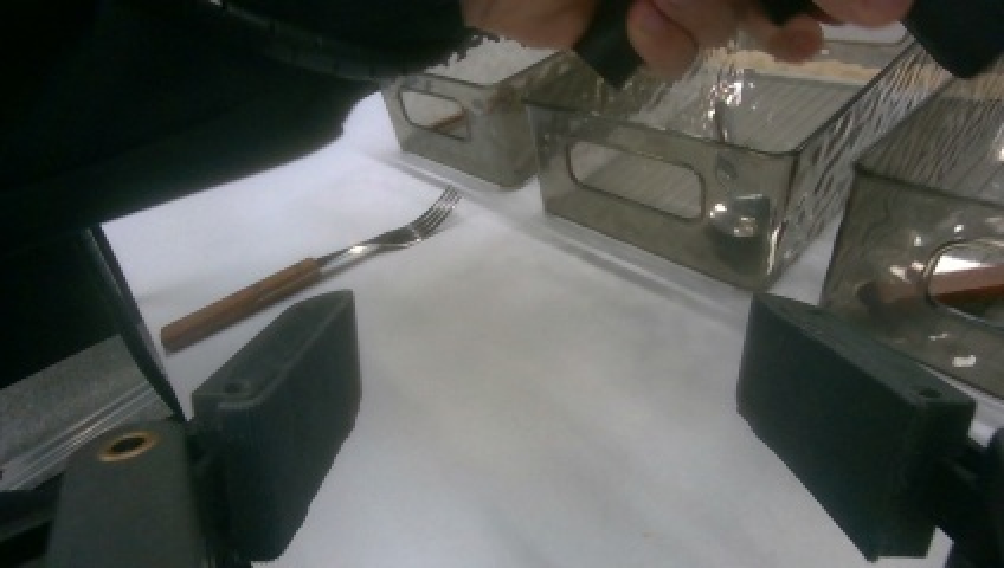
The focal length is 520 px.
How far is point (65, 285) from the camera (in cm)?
126.2
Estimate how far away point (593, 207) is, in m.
0.301
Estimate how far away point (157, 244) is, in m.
0.406
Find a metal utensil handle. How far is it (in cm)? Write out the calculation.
Position in the image: (230, 308)
Edge pixels: (162, 342), (319, 264)
Size in pixels = √((319 − 162)² + (342 − 264)²) = 175 px
True size ≈ 9.9 cm
Distance from the camera = focal length × true size / size in pixels = 520 × 9.9 / 175 = 29.4 cm
